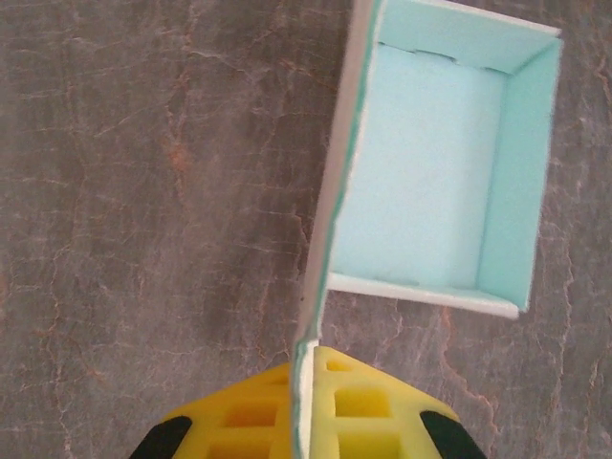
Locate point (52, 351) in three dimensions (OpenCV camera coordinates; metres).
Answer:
(-0.131, 0.064, 0.196)

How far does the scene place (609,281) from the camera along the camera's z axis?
0.243 meters

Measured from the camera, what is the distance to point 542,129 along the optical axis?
0.667 ft

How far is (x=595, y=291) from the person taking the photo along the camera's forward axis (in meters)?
0.242

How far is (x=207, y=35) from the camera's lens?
21.5cm

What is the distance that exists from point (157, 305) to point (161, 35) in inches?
5.95

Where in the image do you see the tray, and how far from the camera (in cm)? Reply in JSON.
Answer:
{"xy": [430, 183], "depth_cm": 22.3}

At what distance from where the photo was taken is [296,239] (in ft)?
0.710

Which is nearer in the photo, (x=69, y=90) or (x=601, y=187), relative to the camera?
(x=69, y=90)

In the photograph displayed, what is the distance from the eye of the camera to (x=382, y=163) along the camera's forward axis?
0.220 m

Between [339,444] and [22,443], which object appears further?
[22,443]

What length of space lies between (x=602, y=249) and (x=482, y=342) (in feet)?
0.343

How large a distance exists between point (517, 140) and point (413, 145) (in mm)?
59

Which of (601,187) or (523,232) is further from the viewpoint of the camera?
(601,187)

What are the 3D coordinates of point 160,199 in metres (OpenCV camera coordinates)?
(-0.078, -0.017, 0.207)

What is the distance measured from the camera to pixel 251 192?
21.4cm

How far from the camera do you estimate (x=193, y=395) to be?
0.671ft

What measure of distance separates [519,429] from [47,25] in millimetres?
361
